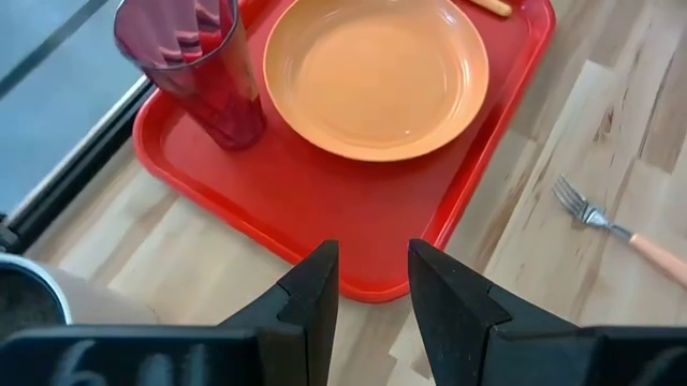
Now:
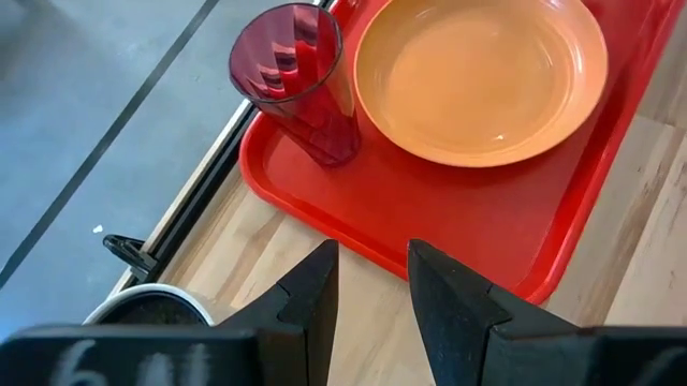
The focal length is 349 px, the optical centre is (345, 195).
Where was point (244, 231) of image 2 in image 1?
[131, 209]
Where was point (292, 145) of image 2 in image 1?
[193, 125]
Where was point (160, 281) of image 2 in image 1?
[23, 261]
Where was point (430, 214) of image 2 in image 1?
[326, 203]
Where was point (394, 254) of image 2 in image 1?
[288, 240]
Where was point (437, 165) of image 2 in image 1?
[337, 157]
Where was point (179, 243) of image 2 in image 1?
[53, 220]
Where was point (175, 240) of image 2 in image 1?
[47, 216]
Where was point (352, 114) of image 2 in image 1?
[255, 98]
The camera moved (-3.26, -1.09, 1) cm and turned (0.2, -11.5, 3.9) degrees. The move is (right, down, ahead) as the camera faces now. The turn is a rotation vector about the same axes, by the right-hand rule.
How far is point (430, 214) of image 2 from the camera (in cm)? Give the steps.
In image 1: (326, 203)
Lens distortion: small
Corrected for the turn = (326, 203) rotated by (-0.2, 11.5, -3.9) degrees = (397, 203)
Parallax in x = 397 - 430 = -33 px
Pixels from centre = 397 - 345 = 52 px
Depth = (focal length * move right - pixels from centre * move ahead) / parallax = (349 * (-3.26) - 52 * 1) / (-33) = (-1137.74 - 52) / (-33) = -1189.74 / (-33) = 36.1 cm
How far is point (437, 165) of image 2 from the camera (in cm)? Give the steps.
In image 1: (337, 157)
Lens distortion: small
Corrected for the turn = (337, 157) rotated by (-0.2, 11.5, -3.9) degrees = (405, 156)
Parallax in x = 405 - 437 = -32 px
Pixels from centre = 405 - 345 = 60 px
Depth = (focal length * move right - pixels from centre * move ahead) / parallax = (349 * (-3.26) - 60 * 1) / (-32) = (-1137.74 - 60) / (-32) = -1197.74 / (-32) = 37.4 cm
